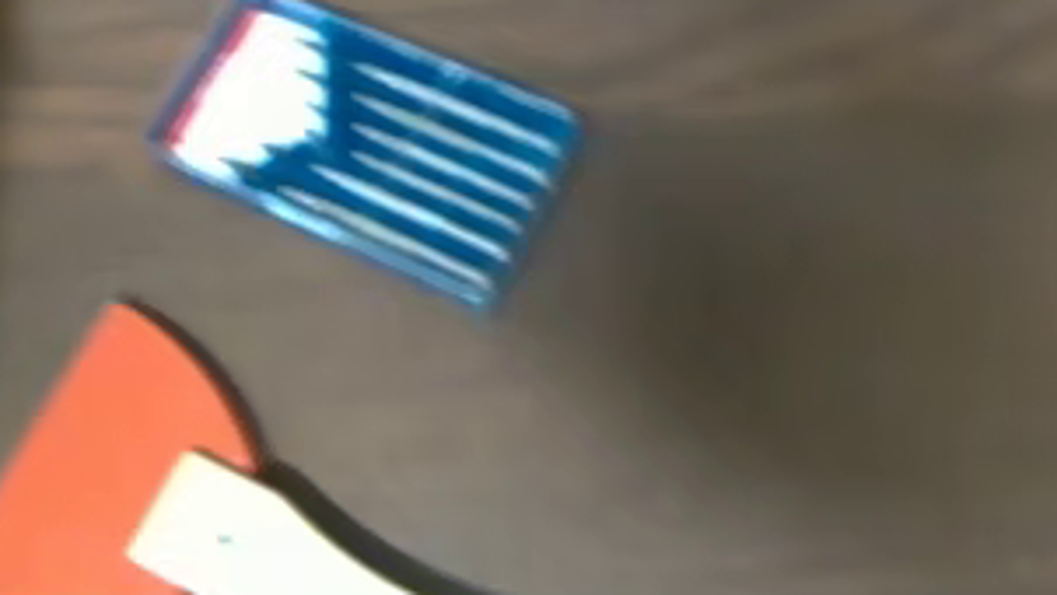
(1) If this photo were flipped upside down, would the handle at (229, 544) appear above the blue tool pack?
Solution: yes
(2) If the left and right halves of the photo were swapped, would the handle end up in the left half?
Solution: no
(3) If you slide a card upward over the picture from the bottom, which of the handle or the blue tool pack disappears later?
Solution: the blue tool pack
